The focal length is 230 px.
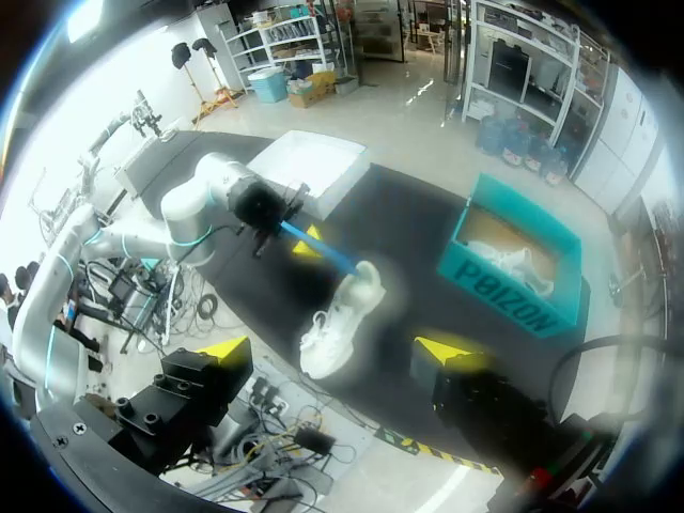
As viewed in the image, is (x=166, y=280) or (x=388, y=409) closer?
(x=388, y=409)

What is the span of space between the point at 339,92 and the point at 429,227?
126.26 inches

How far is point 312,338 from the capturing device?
0.457 metres

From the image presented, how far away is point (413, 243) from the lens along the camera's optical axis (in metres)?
0.615

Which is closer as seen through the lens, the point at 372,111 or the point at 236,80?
the point at 372,111

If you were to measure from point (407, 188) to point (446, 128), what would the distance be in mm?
2143

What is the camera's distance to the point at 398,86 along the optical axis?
2.779 m

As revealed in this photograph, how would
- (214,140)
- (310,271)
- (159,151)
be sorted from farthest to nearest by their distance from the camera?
1. (159,151)
2. (214,140)
3. (310,271)

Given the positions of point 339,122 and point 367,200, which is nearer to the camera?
point 367,200

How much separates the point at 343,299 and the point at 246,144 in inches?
39.67

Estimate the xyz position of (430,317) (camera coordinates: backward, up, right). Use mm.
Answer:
(-512, -146, 236)

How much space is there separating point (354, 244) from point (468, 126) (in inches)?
104.37

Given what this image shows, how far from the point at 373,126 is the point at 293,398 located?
8.646ft

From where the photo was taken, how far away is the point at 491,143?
1666mm

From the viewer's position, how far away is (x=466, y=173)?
1.724 m

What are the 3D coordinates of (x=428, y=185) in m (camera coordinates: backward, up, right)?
(-0.702, 0.253, 0.320)

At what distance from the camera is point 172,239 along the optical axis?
0.387 meters

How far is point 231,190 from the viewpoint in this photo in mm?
324

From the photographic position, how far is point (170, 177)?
42.84 inches

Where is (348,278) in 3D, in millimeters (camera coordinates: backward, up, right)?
(-514, -44, 32)

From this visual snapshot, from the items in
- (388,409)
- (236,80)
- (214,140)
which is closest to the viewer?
(388,409)

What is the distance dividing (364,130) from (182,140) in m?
1.866

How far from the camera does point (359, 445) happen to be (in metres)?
0.864
